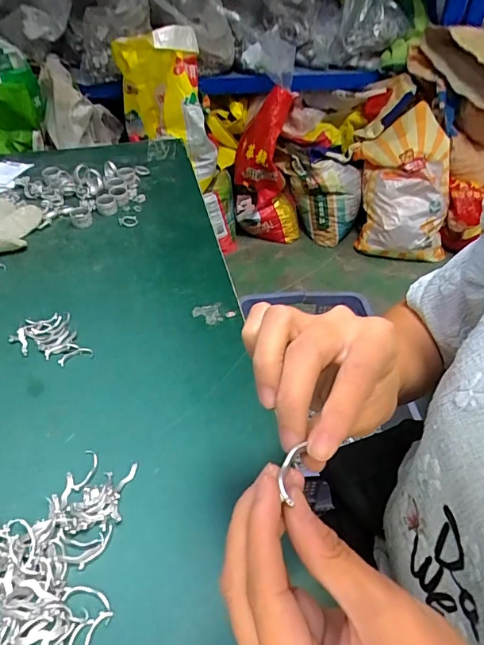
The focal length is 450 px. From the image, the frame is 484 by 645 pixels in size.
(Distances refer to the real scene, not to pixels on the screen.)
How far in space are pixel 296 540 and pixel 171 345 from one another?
309 millimetres

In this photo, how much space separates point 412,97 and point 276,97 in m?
0.556

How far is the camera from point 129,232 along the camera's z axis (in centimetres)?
60.2

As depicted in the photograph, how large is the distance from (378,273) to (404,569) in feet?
5.060

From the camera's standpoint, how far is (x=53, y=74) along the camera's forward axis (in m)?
1.531

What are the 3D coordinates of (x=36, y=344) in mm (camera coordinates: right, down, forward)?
(-206, 22, 452)

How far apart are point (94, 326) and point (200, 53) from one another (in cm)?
143.0

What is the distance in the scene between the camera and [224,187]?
1.812 meters

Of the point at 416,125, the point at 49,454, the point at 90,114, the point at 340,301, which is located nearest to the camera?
the point at 49,454

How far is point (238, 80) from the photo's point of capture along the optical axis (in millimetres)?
1677

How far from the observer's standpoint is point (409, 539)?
301mm

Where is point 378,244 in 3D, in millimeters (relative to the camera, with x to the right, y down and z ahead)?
(541, -311, 1795)

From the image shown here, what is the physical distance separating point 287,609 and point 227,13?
186.8cm

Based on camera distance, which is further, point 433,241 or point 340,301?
point 433,241

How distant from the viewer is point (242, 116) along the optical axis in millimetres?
1845

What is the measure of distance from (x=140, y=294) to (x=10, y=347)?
141 mm

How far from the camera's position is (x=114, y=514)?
1.082ft

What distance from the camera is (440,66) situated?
64.70 inches

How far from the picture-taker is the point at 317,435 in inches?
7.45

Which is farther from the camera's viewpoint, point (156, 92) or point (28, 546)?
point (156, 92)

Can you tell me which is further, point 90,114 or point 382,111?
point 382,111

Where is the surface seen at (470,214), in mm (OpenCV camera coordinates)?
(868, -411, 1710)

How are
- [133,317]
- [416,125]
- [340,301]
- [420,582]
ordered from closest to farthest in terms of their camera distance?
[420,582]
[133,317]
[340,301]
[416,125]
